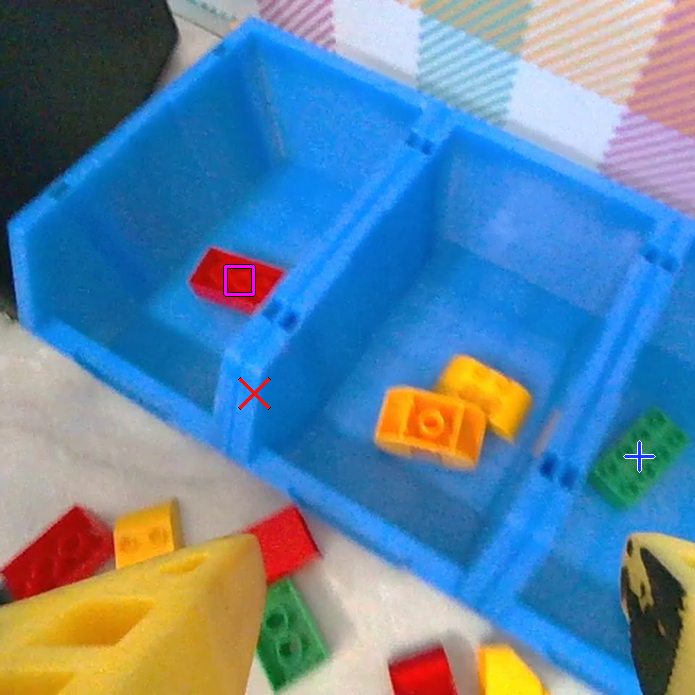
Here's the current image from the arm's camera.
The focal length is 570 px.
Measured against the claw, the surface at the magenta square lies left.
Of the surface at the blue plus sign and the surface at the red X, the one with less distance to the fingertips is the surface at the red X.
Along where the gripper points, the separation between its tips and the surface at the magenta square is 12 inches.
